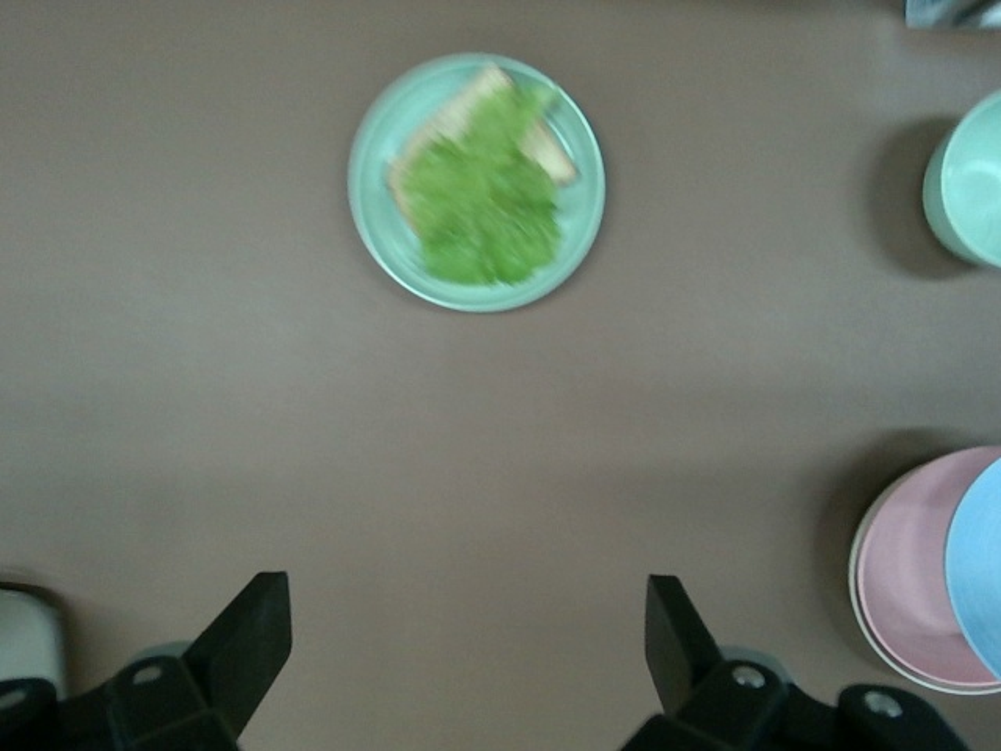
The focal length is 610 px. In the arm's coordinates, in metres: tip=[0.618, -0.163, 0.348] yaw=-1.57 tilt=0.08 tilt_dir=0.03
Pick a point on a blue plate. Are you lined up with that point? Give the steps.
Blue plate: at (415, 97)
Where the gripper would land: (495, 454)
Offset right in the image ≈ -0.059 m
Offset up in the image ≈ 0.289 m
Image right, in the arm's axes = (cos(yaw), sin(yaw)) = (cos(-1.57), sin(-1.57)) = (0.001, -1.000)
Image up, in the arm's axes = (-sin(yaw), cos(yaw)) = (1.000, 0.001)
Move = offset right * image right + offset up * image up = -0.059 * (0.001, -1.000) + 0.289 * (1.000, 0.001) = (0.289, 0.059) m
New position = tip + move = (0.618, -0.163) + (0.289, 0.059) = (0.907, -0.104) m
Length of the move = sqrt(0.289^2 + 0.059^2) = 0.295 m
Lined up (within 0.02 m)? 0.295 >= 0.02, so no
